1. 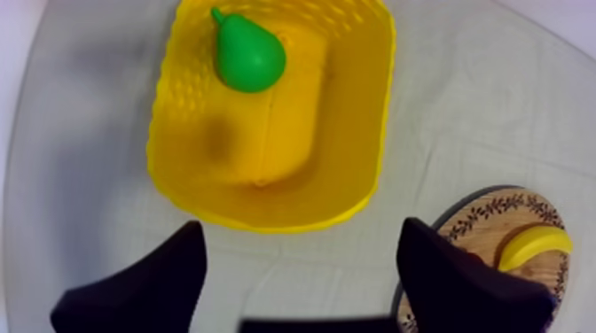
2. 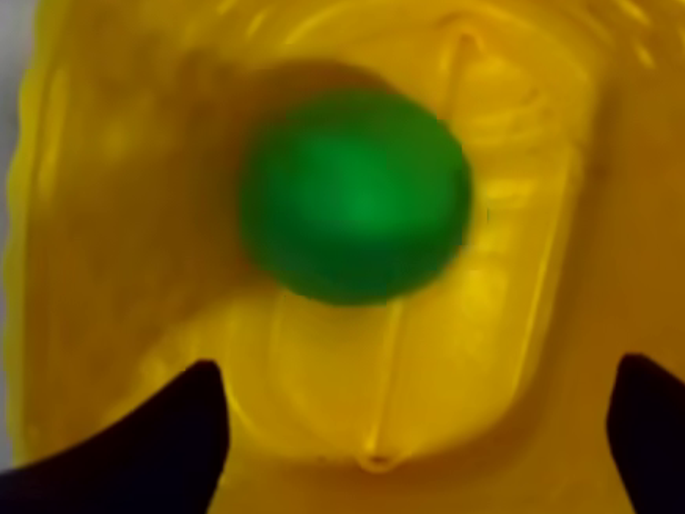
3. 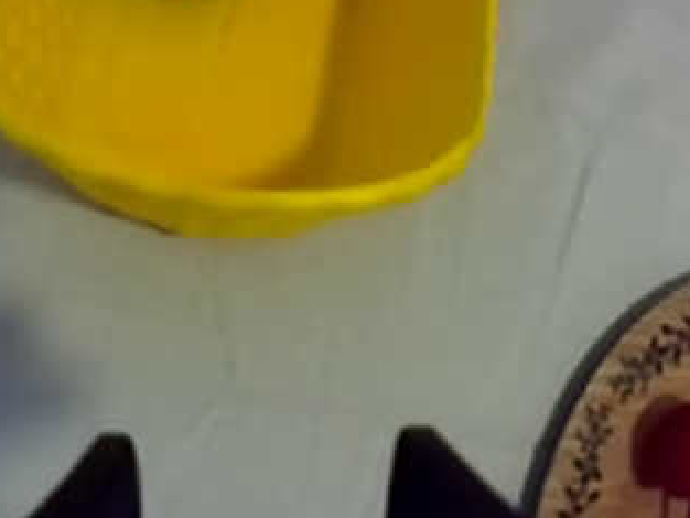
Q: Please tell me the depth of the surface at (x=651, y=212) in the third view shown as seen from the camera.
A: 17.7 inches
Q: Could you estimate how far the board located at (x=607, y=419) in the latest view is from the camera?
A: 16.1 inches
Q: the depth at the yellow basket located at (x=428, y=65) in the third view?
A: 13.8 inches
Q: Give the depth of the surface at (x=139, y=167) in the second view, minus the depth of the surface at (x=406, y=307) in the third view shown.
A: -10.1 inches
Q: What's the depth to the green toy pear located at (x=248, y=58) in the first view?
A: 12.4 inches
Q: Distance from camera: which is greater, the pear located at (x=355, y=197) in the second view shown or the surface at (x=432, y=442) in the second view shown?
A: the surface at (x=432, y=442) in the second view shown
